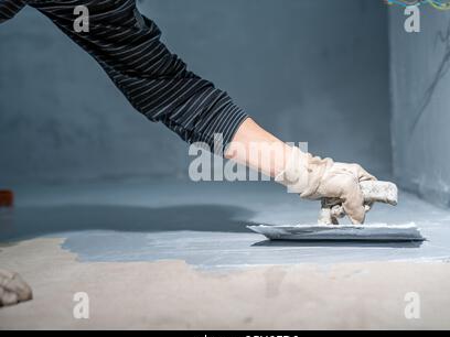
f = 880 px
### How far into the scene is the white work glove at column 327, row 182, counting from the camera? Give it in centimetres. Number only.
148.2

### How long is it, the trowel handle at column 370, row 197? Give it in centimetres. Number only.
14.0

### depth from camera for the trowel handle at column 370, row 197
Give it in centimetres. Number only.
150.7

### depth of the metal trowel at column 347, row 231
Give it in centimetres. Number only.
144.8

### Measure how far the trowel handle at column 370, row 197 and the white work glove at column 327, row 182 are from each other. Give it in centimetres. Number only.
8.4

